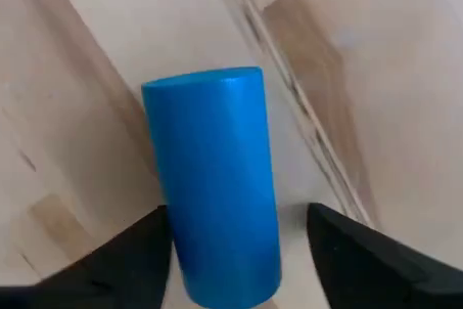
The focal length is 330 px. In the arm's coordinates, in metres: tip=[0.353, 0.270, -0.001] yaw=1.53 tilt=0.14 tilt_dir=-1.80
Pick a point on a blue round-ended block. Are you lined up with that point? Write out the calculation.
Blue round-ended block: at (217, 180)
Where the gripper would land: (245, 216)
Error right in the picture ≈ -0.007 m
Error up in the picture ≈ 0.023 m
Picture right, in the arm's axes = (cos(yaw), sin(yaw)) = (cos(1.53), sin(1.53)) = (0.041, 0.999)
Picture up, in the arm's axes = (-sin(yaw), cos(yaw)) = (-0.999, 0.041)
Move = error right · picture right + error up · picture up = -0.007 · (0.041, 0.999) + 0.023 · (-0.999, 0.041) = (-0.023, -0.006) m
New position = tip + move = (0.353, 0.270) + (-0.023, -0.006) = (0.330, 0.264) m
Length of the move = √((-0.023)² + (-0.006)²) = 0.024 m
Lined up (within 0.02 m)? 0.024 ≥ 0.02, so no
